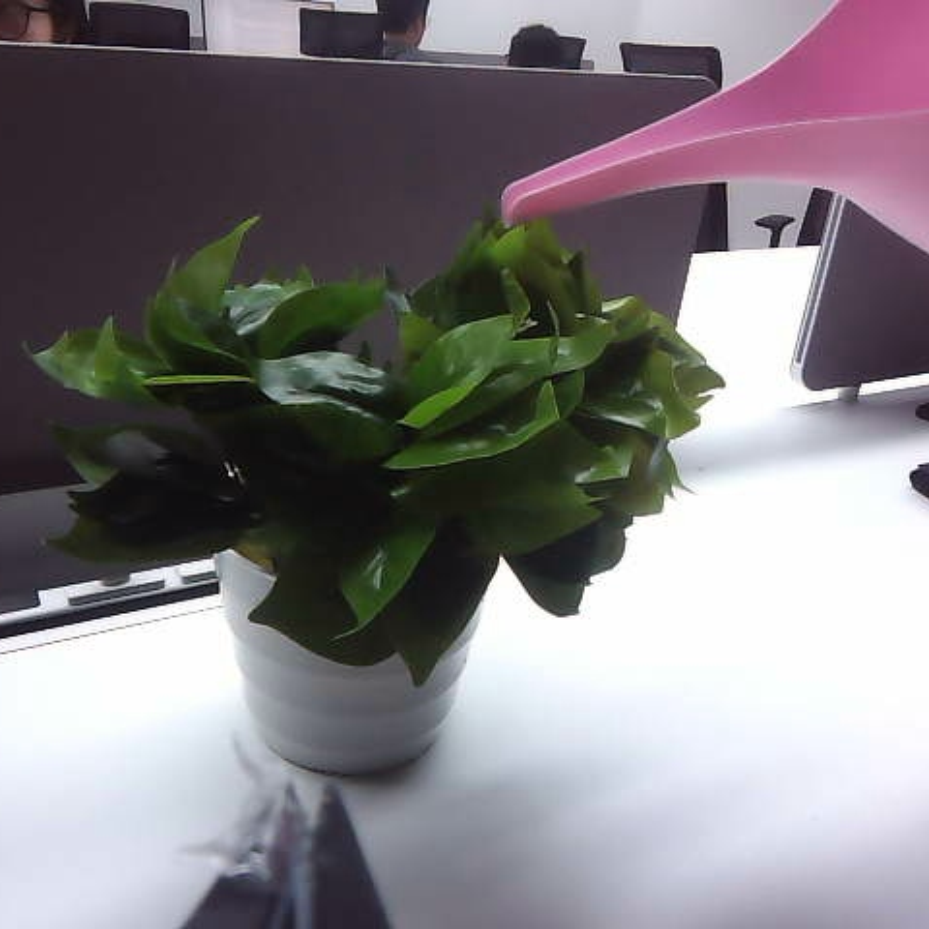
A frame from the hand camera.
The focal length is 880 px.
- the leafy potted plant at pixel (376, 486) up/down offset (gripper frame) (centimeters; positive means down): 8.4
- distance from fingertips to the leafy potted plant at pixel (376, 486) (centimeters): 23.1
